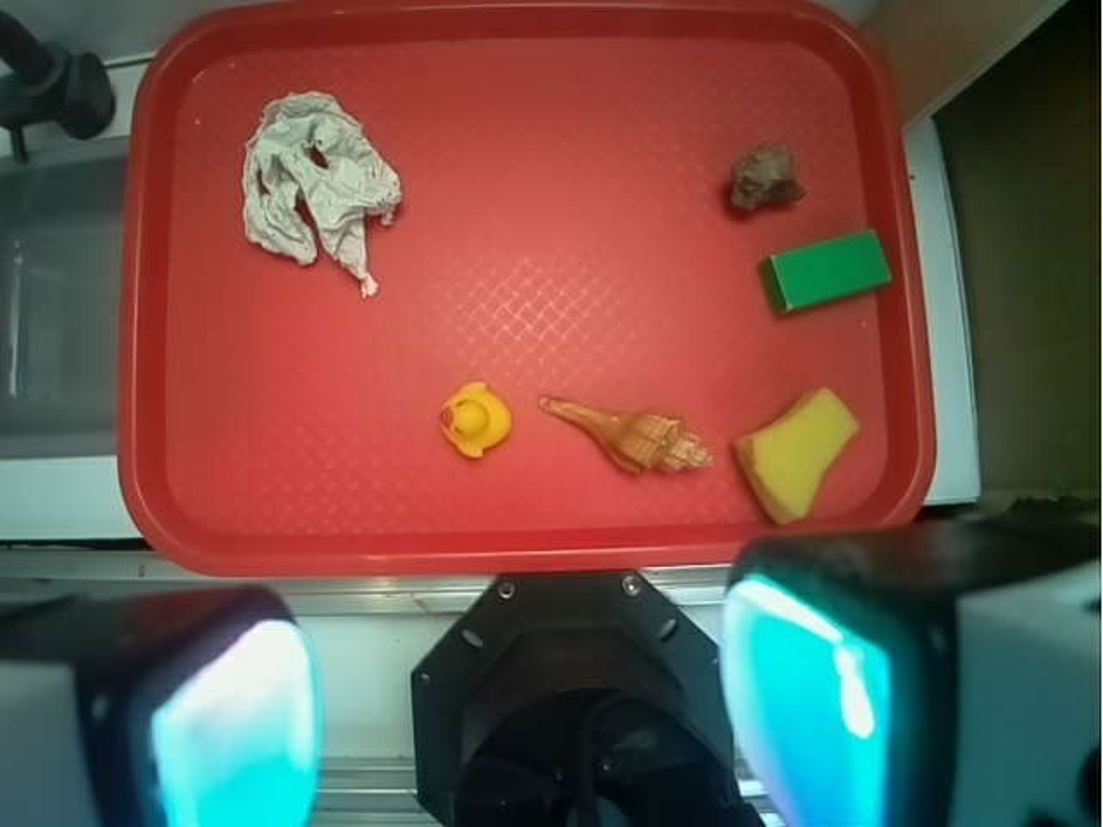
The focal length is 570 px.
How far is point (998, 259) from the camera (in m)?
0.280
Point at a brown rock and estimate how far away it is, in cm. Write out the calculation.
Pixel: (764, 178)
Opposite edges: (729, 192), (792, 169)
Apparent span = sqrt((792 - 729)**2 + (192 - 169)**2) = 67 px
Physical span ~ 3.2 cm
Distance from the camera = focal length * physical span / apparent span = 570 * 3.2 / 67 = 27.2 cm
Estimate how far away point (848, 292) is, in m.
0.283
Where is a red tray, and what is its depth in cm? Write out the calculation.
Pixel: (517, 533)
Opposite edges: (123, 288), (921, 288)
Apparent span = 921 - 123 = 798 px
Physical span ~ 40.7 cm
Distance from the camera = focal length * physical span / apparent span = 570 * 40.7 / 798 = 29.1 cm
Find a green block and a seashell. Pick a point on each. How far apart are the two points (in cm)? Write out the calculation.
Green block: pixel (824, 273), depth ~ 28.4 cm
Seashell: pixel (635, 433), depth ~ 27.1 cm
Offset across the image ~ 12.9 cm
Depth offset = 28.4 - 27.1 = 1.3 cm
Total distance = sqrt(offset across the image**2 + depth offset**2) = sqrt(12.9**2 + 1.3**2) = 13.0 cm
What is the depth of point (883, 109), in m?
0.286
